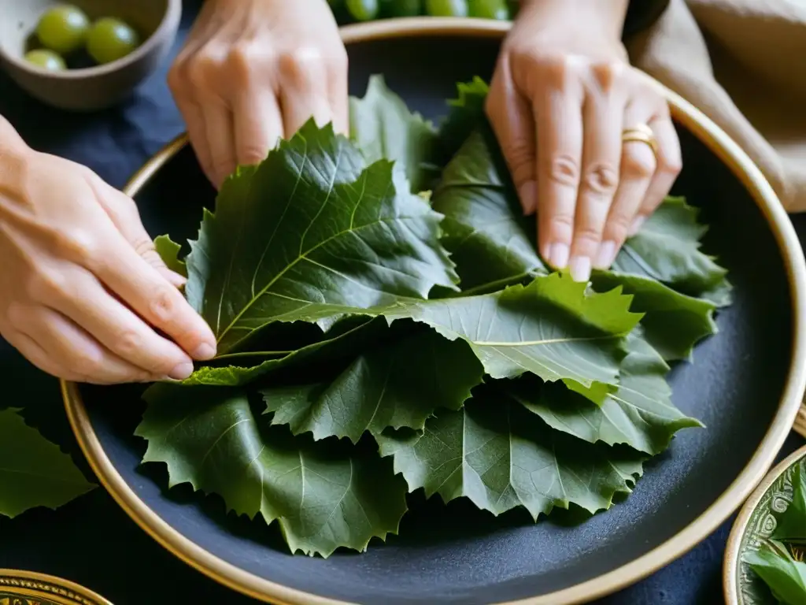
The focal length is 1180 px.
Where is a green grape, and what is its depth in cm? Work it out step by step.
Position in the image: (111, 39)
Edges: (87, 44), (139, 36)
Apparent size = √((139 − 87)² + (44 − 36)²) = 53 px
Physical size ≈ 2.3 cm
Distance from the camera = focal length × physical size ÷ apparent size = 1180 × 2.3 ÷ 53 = 51.2 cm
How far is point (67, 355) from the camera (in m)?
0.393
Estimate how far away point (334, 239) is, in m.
0.416
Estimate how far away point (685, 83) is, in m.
0.523
